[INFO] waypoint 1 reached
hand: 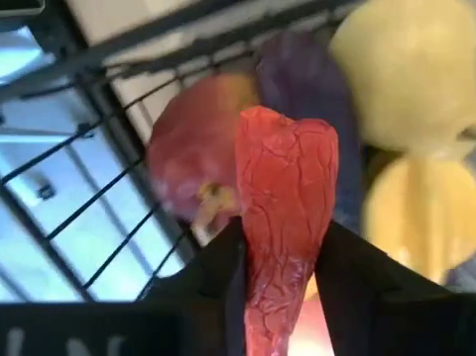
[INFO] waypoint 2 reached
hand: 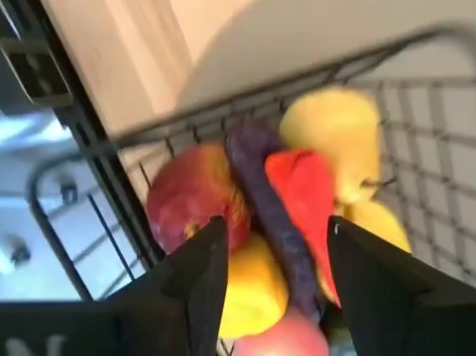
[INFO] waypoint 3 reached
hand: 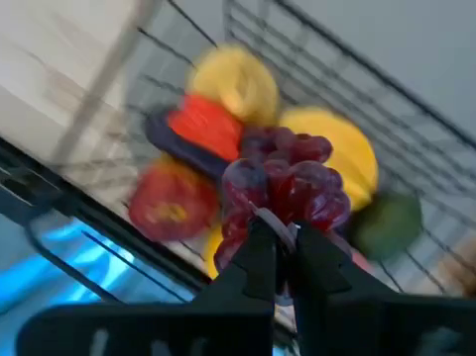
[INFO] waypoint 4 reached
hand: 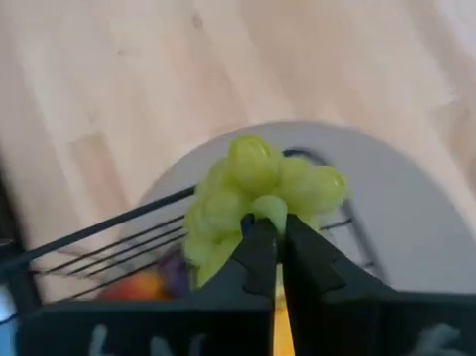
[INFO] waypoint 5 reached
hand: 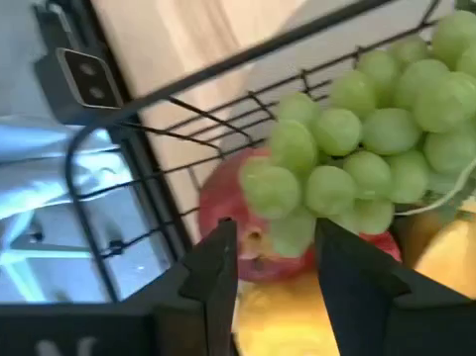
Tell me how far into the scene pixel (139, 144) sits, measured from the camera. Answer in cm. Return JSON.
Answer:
{"estimate_cm": 25.9}
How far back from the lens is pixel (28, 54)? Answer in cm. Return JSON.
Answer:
{"estimate_cm": 124.9}
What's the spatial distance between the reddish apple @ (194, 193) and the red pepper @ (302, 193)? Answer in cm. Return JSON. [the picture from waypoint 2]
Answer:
{"estimate_cm": 6.5}
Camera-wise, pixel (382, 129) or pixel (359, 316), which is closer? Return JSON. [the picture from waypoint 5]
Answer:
{"estimate": "pixel (359, 316)"}
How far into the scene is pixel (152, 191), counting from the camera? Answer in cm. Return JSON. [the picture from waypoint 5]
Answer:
{"estimate_cm": 26.0}
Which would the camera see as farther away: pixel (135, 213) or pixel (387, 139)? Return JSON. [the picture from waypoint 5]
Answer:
{"estimate": "pixel (135, 213)"}
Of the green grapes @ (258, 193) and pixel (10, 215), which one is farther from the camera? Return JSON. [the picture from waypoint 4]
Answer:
{"estimate": "pixel (10, 215)"}
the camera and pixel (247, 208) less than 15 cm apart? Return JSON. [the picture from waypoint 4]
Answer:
{"estimate": true}
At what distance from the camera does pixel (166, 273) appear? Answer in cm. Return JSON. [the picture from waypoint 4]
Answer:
{"estimate_cm": 21.2}
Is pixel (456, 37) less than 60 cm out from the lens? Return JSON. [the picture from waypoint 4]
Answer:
{"estimate": true}
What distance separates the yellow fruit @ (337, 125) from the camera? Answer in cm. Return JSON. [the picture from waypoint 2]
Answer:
{"estimate_cm": 19.6}
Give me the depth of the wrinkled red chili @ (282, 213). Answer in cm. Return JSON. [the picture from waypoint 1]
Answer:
{"estimate_cm": 8.3}
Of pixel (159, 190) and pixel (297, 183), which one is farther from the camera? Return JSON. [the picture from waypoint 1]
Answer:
{"estimate": "pixel (159, 190)"}
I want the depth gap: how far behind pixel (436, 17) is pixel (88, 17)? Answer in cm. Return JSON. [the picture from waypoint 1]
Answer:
{"estimate_cm": 7.4}
